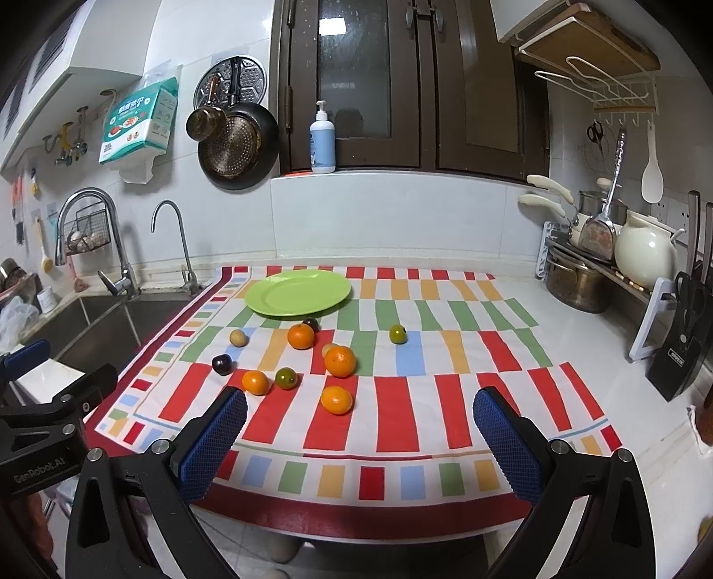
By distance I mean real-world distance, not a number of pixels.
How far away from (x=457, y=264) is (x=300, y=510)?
624 mm

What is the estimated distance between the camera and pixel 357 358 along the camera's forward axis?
15.09 inches

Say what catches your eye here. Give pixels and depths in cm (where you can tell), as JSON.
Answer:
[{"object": "green plate", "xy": [297, 293], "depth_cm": 56.4}, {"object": "dark plum", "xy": [222, 364], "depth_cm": 33.7}, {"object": "table", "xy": [633, 419]}, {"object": "green citrus", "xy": [286, 377], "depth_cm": 31.8}, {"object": "striped cloth", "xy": [401, 414], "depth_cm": 29.0}, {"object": "tan round fruit", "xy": [239, 337], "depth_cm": 39.8}]

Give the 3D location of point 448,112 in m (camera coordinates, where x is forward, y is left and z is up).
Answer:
(0.547, -0.223, 0.497)

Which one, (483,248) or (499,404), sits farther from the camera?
(483,248)

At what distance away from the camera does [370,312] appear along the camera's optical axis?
1.645 ft

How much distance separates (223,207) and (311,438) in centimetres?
61.4

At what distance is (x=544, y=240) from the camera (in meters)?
0.59

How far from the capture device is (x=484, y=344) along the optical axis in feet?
1.31

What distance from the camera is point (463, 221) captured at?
623 millimetres

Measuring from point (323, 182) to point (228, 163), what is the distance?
0.23m

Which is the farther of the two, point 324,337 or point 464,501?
point 324,337

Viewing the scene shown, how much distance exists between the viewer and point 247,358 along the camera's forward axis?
37.9cm

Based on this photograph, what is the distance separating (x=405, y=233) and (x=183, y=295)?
0.60 meters

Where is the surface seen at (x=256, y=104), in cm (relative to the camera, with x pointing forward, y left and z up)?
(47.6, 24.2, 46.9)

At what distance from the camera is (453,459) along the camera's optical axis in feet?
0.76

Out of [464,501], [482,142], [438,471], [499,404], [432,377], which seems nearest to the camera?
[499,404]

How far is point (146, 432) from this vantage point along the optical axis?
0.23 m
